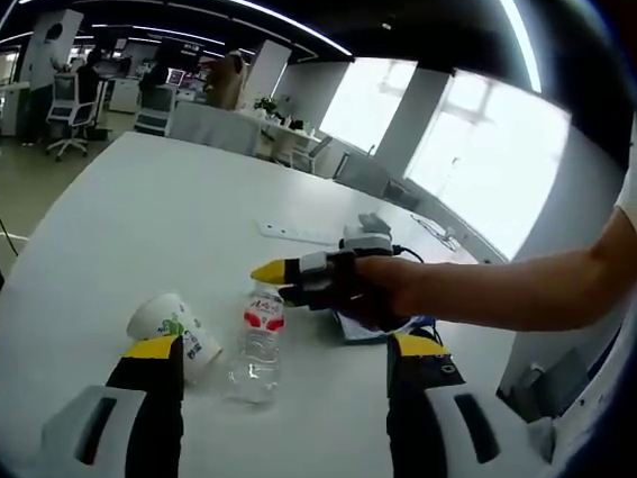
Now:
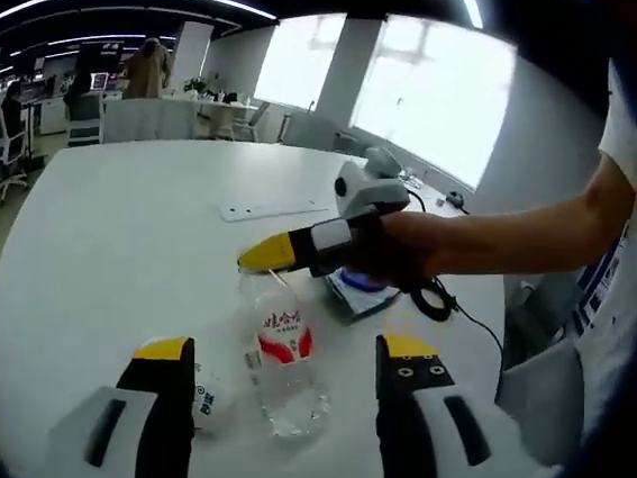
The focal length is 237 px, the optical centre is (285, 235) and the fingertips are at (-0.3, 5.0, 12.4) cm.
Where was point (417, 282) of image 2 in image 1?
[393, 321]
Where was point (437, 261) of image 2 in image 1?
[406, 301]
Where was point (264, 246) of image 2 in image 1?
[269, 266]
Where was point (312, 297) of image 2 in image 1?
[313, 314]
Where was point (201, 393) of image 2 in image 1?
[193, 341]
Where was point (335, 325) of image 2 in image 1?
[324, 342]
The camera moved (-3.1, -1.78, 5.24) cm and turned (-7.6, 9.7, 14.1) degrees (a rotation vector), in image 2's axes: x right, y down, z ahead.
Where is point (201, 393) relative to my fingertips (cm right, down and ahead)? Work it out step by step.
In image 1: (193, 341)
Lens distortion: too large to triangulate
Depth by eye ≈ 13.2 cm
Right of the camera ≈ -5.9 cm
Down from the camera ≈ 11.1 cm
Offset = (right, down, depth) - fingertips = (-5.9, 11.1, 13.2) - (-0.3, 5.0, 12.4) = (-5.6, 6.1, 0.8) cm
Would closing now pinch that exact spot? no
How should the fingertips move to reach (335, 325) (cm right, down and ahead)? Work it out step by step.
In image 1: (324, 342)
Lens distortion: too large to triangulate
Depth by eye ≈ 29.2 cm
Right of the camera ≈ 6.6 cm
Down from the camera ≈ 12.0 cm
Offset = (right, down, depth) - fingertips = (6.6, 12.0, 29.2) - (-0.3, 5.0, 12.4) = (6.9, 7.0, 16.8) cm
Would closing now pinch that exact spot? no
